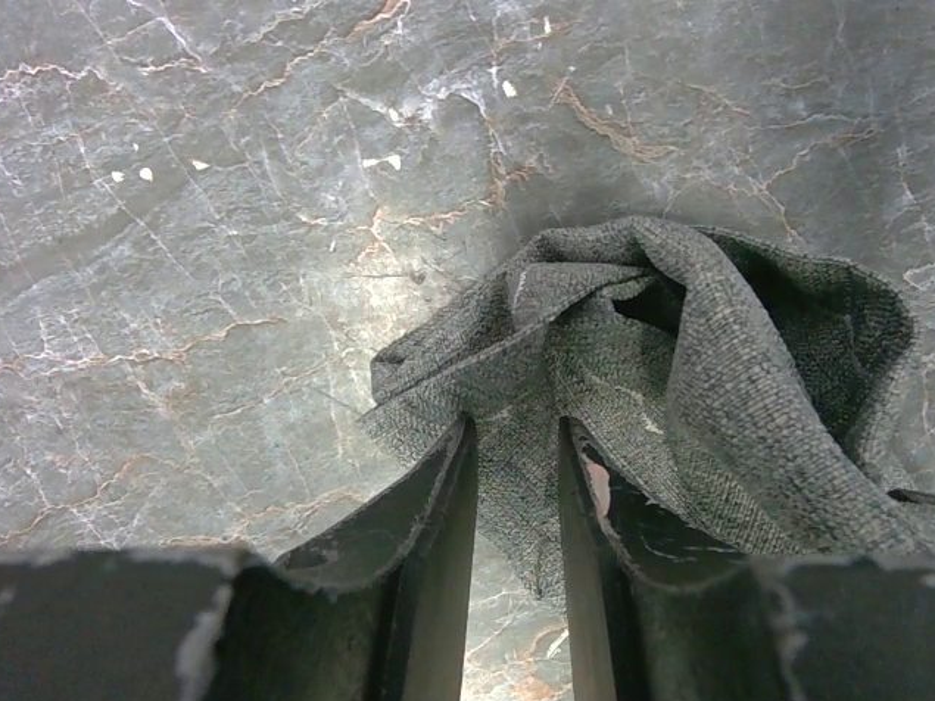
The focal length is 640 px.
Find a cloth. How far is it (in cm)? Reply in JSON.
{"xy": [719, 346], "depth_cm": 11.2}
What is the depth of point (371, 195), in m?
0.152
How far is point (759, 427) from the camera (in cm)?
10.6
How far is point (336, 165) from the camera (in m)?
0.151
